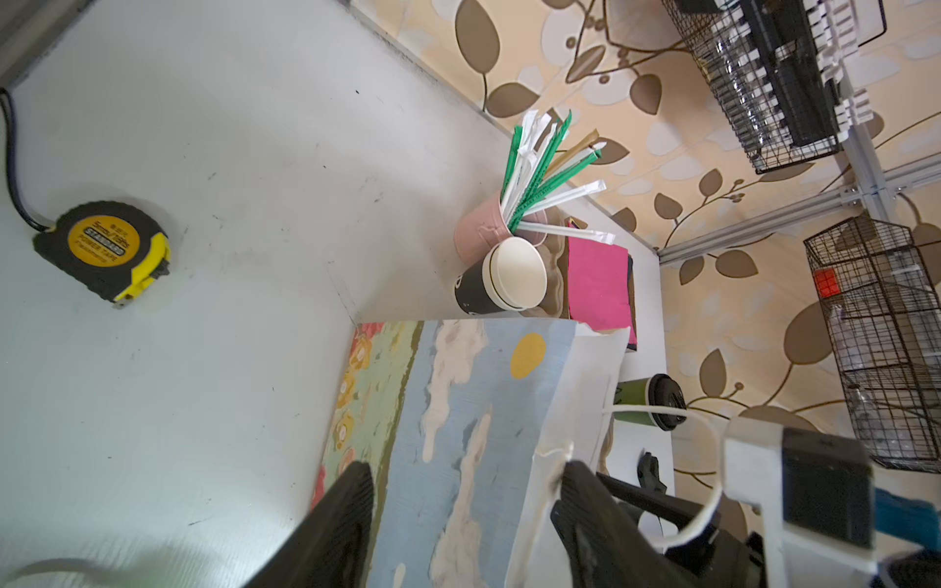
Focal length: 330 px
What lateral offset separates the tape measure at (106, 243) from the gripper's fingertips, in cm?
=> 30.1 cm to the left
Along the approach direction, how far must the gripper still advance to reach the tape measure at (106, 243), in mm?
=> approximately 205 mm
